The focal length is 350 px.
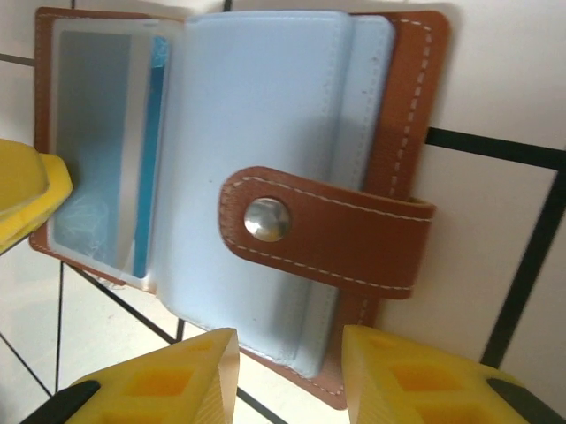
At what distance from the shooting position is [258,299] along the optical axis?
10.0cm

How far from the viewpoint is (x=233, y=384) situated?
3.42 inches

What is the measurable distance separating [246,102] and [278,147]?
1.6 cm

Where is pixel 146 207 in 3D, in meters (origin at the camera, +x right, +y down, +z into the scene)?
(-0.049, -0.003, 0.126)

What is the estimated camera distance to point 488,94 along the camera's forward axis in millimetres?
74

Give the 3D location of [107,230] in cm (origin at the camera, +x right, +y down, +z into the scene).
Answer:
(-6.8, 0.6, 13.6)

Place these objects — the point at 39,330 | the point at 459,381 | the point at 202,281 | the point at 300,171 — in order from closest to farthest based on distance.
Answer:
1. the point at 459,381
2. the point at 300,171
3. the point at 202,281
4. the point at 39,330

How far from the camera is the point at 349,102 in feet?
0.267

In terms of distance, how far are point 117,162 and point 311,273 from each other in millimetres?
87

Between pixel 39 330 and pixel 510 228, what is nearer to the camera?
pixel 510 228

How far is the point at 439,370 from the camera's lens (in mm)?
69

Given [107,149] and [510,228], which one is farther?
[107,149]

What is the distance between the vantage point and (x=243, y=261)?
102 millimetres

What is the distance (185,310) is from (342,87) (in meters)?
0.087

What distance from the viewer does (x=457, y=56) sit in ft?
0.252

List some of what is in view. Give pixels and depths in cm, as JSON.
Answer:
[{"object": "open card holder", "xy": [265, 106], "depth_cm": 9.2}]

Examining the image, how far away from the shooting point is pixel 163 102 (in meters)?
0.116

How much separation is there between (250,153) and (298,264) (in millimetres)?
33
